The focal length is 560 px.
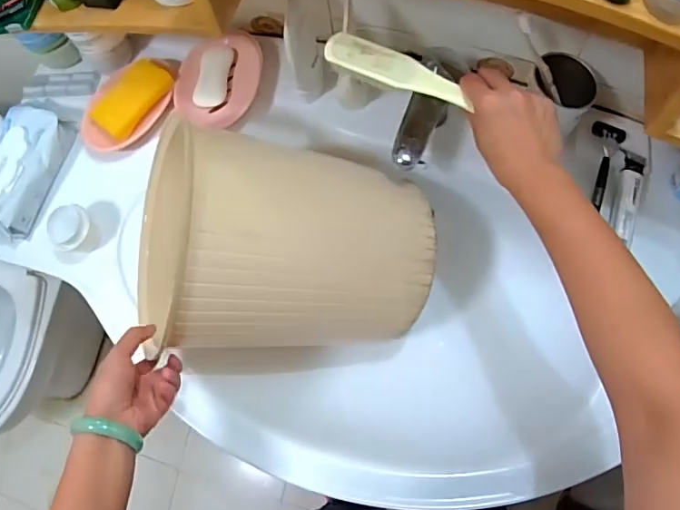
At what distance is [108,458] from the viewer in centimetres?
41.2

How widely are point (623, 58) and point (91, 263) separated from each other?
0.726 metres

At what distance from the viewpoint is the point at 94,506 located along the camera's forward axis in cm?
38.3

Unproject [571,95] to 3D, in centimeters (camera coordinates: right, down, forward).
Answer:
(26.7, -19.0, 58.8)

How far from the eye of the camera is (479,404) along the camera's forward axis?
66.3 centimetres

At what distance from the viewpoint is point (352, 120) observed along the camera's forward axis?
0.692 m

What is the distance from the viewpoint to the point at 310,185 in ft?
1.714

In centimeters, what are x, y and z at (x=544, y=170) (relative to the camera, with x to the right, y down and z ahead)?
(17.2, -7.4, 44.5)

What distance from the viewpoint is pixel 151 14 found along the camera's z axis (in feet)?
1.769

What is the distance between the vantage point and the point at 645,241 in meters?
0.609

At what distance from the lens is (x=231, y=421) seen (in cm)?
62.2

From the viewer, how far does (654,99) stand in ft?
1.622

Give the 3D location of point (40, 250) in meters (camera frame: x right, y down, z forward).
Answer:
(-0.409, -0.017, 0.689)

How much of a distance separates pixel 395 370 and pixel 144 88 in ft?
1.606
